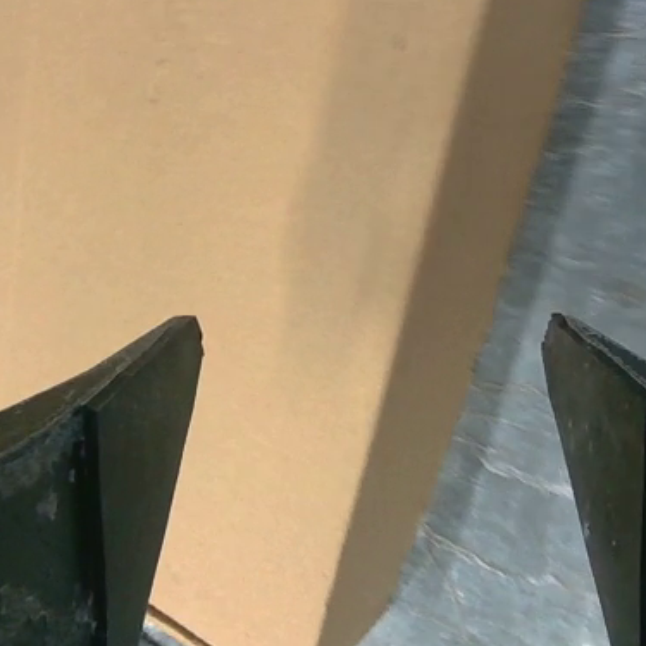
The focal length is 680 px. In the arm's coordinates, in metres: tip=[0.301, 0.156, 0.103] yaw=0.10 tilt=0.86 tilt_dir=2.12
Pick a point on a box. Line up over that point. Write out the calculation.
Box: at (273, 55)
Where the gripper would land: (443, 292)
Error right in the picture ≈ -0.045 m
Error up in the picture ≈ 0.066 m
Picture right, in the arm's axes = (cos(yaw), sin(yaw)) = (cos(0.10), sin(0.10)) = (0.995, 0.100)
Picture up, in the arm's axes = (-sin(yaw), cos(yaw)) = (-0.100, 0.995)
Move = error right × picture right + error up × picture up = -0.045 × (0.995, 0.100) + 0.066 × (-0.100, 0.995) = (-0.051, 0.061) m
Goal = tip + move = (0.301, 0.156) + (-0.051, 0.061) = (0.250, 0.217) m
Distance to move = √((-0.051)² + 0.061²) = 0.080 m
Lined up before the move (within 0.02 m)? 0.080 ≥ 0.02, so no
